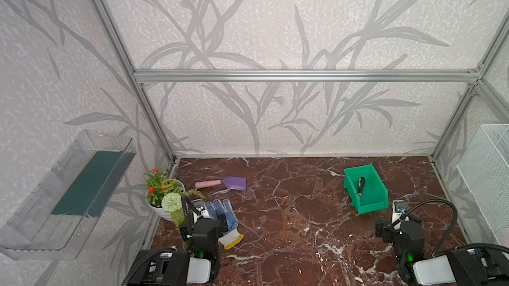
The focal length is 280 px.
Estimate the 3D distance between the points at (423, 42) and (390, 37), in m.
0.112
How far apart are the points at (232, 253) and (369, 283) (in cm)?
46.0
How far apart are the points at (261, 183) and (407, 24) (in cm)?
75.0
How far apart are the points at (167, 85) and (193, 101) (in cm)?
9.9
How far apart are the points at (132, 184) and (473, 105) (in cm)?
128.4
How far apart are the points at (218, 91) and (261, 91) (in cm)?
15.9
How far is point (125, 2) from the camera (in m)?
0.801
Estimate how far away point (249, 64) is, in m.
0.953
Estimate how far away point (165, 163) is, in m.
1.250
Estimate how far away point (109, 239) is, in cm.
87.3
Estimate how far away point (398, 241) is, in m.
0.767
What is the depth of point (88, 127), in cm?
77.8
